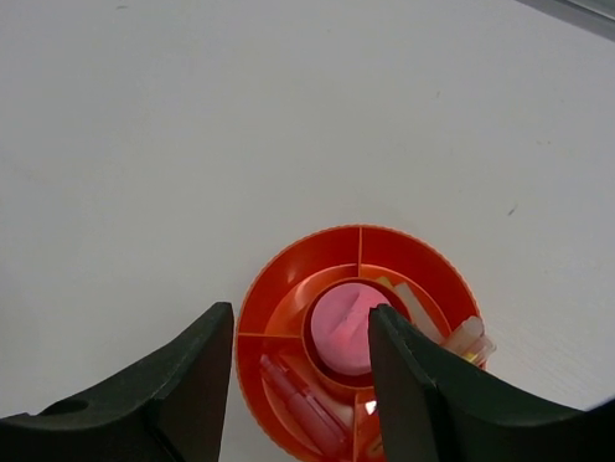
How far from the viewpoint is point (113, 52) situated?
1.715ft

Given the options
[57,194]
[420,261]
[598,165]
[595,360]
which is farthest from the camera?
[57,194]

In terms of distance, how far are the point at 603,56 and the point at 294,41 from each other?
300 mm

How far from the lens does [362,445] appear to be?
10.75 inches

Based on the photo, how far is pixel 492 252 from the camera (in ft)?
1.306

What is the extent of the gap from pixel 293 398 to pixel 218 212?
18.5 cm

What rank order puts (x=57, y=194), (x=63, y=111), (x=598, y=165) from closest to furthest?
(x=598, y=165) < (x=57, y=194) < (x=63, y=111)

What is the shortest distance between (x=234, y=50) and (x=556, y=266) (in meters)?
0.370

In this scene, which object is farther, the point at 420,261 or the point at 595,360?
the point at 595,360

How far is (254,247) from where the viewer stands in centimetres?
41.8

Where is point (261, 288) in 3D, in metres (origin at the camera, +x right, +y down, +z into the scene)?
(-0.030, 0.037, 0.313)

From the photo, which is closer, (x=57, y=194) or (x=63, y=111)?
(x=57, y=194)

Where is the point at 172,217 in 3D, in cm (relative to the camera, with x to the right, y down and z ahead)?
(-12.0, -1.1, 43.6)

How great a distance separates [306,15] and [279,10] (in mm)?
31

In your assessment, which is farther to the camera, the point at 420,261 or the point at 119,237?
the point at 119,237

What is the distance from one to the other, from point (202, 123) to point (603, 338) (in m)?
0.391

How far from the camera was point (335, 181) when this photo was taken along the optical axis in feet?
1.433

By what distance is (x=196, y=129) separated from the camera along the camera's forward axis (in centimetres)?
47.3

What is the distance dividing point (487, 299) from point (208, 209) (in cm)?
24.8

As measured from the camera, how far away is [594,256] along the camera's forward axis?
38.9 cm

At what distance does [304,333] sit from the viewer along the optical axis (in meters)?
0.260

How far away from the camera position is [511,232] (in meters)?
0.404

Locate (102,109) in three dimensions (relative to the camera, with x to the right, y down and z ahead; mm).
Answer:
(-207, -122, 493)
